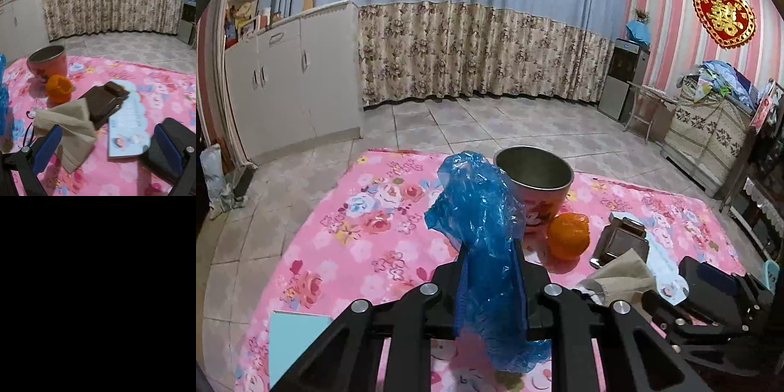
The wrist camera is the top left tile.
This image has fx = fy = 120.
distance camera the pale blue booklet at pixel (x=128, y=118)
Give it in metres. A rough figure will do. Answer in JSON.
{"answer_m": 0.16}
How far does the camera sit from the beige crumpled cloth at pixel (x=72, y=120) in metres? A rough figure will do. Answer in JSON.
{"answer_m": 0.14}
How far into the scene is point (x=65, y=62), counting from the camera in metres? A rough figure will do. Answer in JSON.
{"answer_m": 0.21}
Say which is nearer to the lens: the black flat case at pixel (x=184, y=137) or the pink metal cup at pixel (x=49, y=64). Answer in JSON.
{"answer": "black flat case"}
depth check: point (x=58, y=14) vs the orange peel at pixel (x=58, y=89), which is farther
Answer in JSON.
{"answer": "point (x=58, y=14)"}
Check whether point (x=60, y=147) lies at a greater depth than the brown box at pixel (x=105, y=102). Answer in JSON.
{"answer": false}
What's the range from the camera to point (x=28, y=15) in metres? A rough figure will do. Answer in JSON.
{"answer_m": 0.99}
